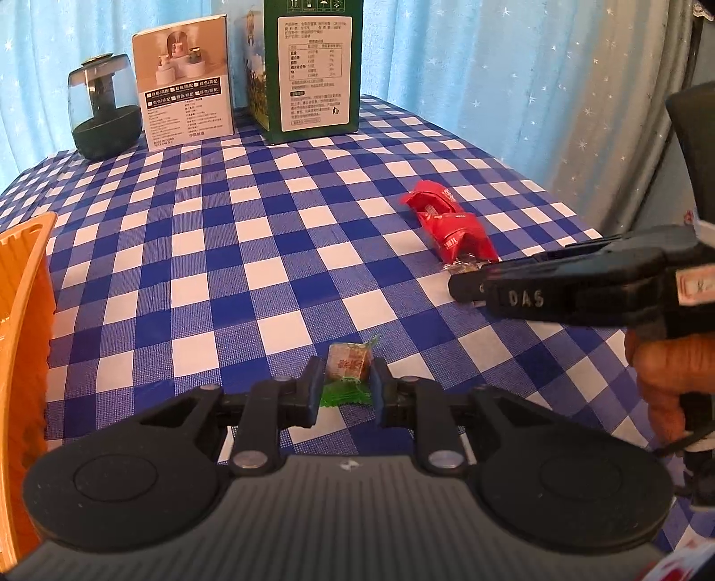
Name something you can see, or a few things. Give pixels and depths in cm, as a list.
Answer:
- green-wrapped candy (347,364): 14.5 cm

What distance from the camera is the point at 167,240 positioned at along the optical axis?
0.823 ft

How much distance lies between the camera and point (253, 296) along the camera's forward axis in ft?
0.705

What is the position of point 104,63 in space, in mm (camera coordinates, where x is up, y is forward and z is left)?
(327, 312, 364)

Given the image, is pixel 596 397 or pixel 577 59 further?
pixel 577 59

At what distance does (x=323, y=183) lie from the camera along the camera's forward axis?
0.321m

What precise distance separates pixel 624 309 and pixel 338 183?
0.919ft

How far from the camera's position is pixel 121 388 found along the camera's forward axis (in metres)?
0.156

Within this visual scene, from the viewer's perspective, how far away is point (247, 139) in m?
0.408

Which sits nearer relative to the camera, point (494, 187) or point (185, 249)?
point (185, 249)

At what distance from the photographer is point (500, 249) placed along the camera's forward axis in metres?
0.266

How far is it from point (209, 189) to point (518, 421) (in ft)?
1.069

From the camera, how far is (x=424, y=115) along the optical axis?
2.431 ft

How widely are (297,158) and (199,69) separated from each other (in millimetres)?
205

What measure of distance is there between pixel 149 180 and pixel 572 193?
3.903 feet

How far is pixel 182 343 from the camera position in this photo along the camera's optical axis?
183 mm

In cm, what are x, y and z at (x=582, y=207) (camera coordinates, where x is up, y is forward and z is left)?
(26.1, 93.5, -81.2)

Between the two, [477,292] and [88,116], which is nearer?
[477,292]
